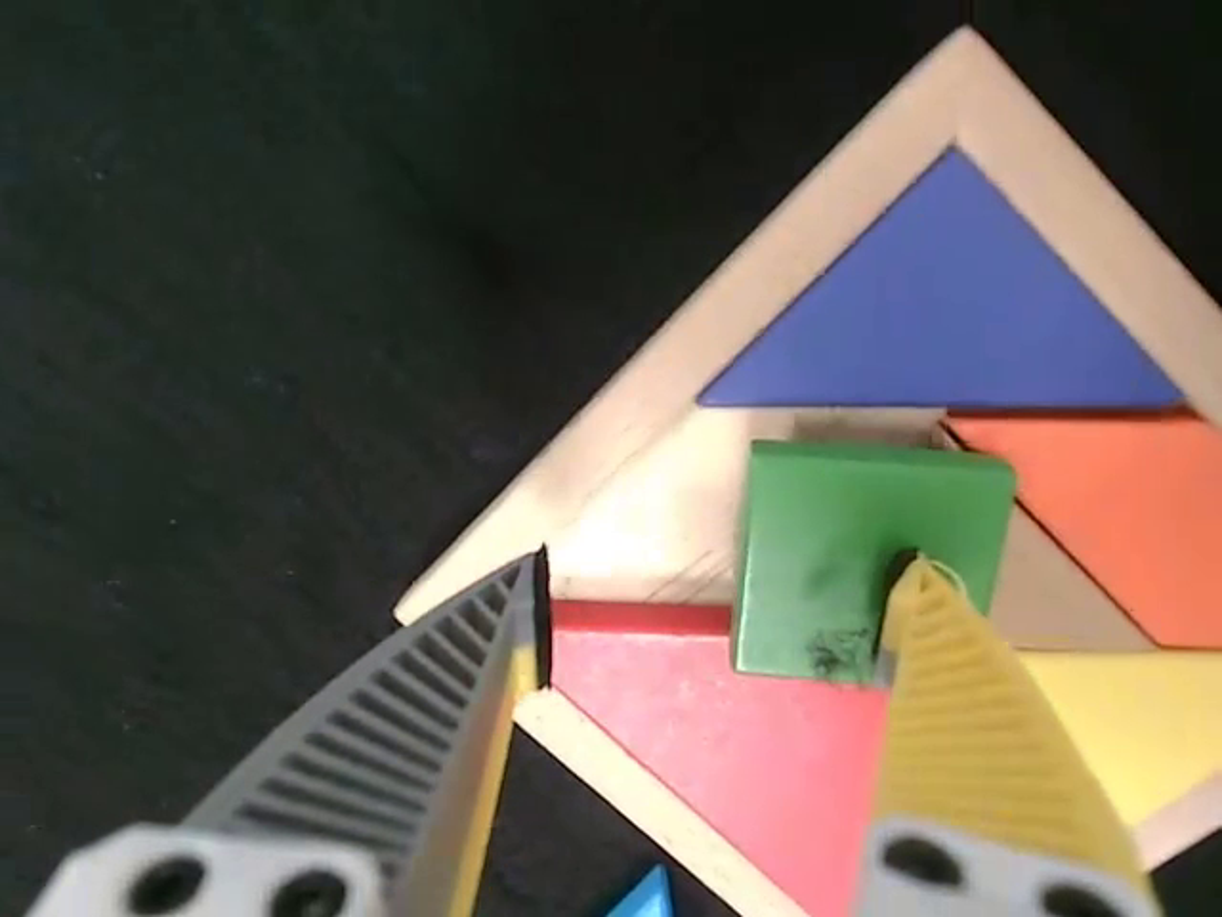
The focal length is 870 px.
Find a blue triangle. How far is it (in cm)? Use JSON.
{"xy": [948, 306], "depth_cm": 11.9}
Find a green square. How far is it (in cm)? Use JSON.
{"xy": [860, 554], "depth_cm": 12.4}
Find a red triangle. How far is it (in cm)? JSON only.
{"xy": [726, 753], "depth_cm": 14.8}
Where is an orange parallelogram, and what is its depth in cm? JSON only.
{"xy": [1108, 509], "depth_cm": 12.5}
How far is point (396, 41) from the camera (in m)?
0.120
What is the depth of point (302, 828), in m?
0.078
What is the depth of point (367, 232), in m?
0.130
